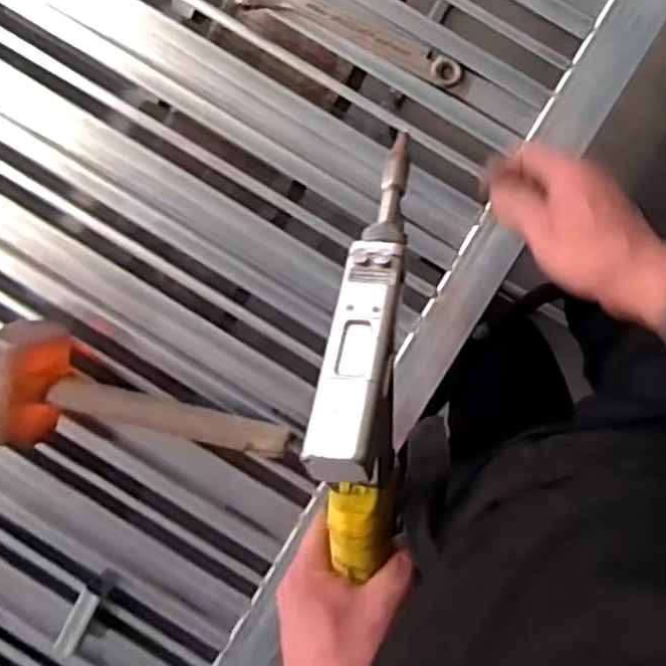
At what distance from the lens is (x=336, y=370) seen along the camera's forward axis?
39.4 cm

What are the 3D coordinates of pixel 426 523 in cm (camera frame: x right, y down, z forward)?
(6.3, 11.2, 45.2)

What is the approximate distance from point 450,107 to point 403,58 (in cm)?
6.0

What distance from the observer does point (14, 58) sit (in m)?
0.729

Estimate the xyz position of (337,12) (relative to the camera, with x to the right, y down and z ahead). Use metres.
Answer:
(0.001, -0.284, 0.573)

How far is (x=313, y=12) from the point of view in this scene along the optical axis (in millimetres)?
578

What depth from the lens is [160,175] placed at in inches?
27.66

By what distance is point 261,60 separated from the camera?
0.666 m

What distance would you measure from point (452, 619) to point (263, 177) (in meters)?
0.481

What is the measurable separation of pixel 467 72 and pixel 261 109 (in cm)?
20.1

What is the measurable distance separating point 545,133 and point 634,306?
231 mm

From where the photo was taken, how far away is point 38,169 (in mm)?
753

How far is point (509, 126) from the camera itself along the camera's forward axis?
0.561 m

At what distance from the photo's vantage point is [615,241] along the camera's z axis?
38.5 cm

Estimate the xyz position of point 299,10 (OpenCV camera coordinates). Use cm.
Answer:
(-3.1, -28.6, 58.0)

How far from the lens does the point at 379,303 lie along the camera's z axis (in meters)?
0.406
